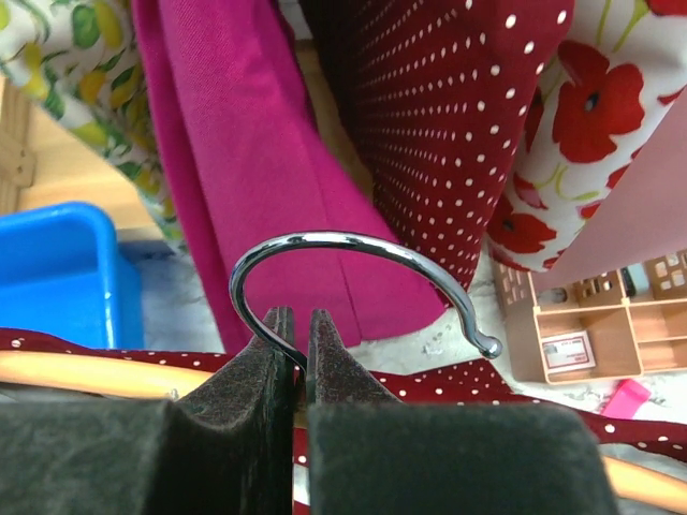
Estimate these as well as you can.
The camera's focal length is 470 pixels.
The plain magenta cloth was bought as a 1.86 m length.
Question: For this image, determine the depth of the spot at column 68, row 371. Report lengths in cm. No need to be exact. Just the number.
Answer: 15

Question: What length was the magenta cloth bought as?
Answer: 1.86 m

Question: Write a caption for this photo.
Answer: A gripper holds a metal hook in front of colourful hanging fabrics.

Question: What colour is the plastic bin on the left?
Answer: bright blue

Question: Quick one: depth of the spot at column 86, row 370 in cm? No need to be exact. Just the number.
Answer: 15

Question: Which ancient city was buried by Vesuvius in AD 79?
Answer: Pompeii

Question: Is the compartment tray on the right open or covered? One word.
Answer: open

